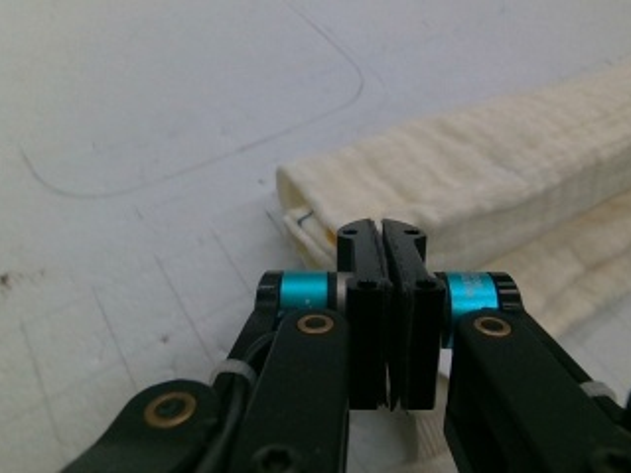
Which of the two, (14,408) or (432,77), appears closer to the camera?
(14,408)

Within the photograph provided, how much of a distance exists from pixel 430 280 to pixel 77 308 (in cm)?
10.3

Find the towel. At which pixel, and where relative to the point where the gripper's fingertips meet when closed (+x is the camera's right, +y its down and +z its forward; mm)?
(557,148), offset (69, -38, 32)

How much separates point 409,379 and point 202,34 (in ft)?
0.648

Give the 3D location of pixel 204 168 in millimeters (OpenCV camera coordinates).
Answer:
(-41, -25, 162)

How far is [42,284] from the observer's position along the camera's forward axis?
0.429 feet

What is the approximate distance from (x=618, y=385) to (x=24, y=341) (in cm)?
17.4

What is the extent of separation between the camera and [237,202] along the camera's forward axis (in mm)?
155

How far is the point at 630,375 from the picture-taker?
0.421 ft

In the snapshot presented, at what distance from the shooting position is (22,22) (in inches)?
8.10

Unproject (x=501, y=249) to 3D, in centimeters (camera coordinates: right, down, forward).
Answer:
(6.1, 0.4, 13.8)

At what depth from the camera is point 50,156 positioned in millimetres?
160

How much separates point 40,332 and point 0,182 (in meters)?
0.062

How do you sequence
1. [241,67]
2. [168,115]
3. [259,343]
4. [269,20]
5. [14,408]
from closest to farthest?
[259,343] → [14,408] → [168,115] → [241,67] → [269,20]

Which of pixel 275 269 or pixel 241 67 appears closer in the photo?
pixel 275 269

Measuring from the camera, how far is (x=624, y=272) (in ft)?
0.490

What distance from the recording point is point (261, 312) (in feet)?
0.267

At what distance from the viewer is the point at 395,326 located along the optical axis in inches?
3.25
